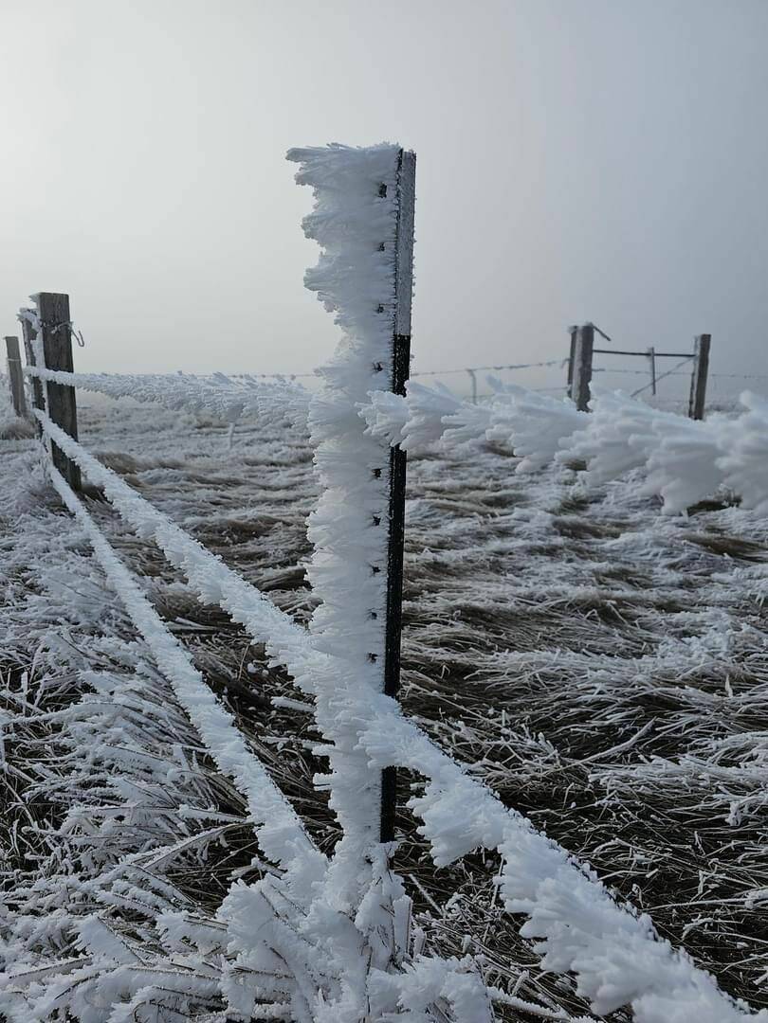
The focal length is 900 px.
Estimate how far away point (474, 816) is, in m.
1.362
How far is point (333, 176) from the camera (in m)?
1.482
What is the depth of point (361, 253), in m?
1.498
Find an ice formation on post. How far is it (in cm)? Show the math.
Position in the image: (350, 467)
Endpoints: (350, 902), (356, 150)
Apparent size = √((356 − 350)² + (902 − 150)²) = 752 px
True size ≈ 131.0 cm
Distance = focal length × true size ÷ apparent size = 900 × 131.0 ÷ 752 = 156.8 cm
